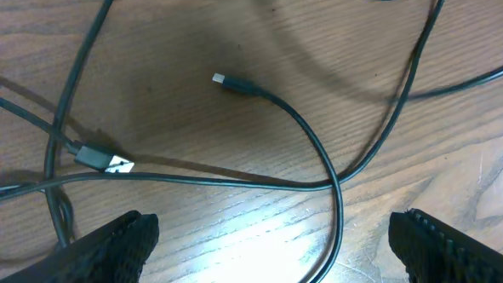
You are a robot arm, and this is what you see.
**Question:** Is 17 centimetres more than the distance from the fingertips to the larger plug at (100, 157)? Return a boolean.
**Answer:** true

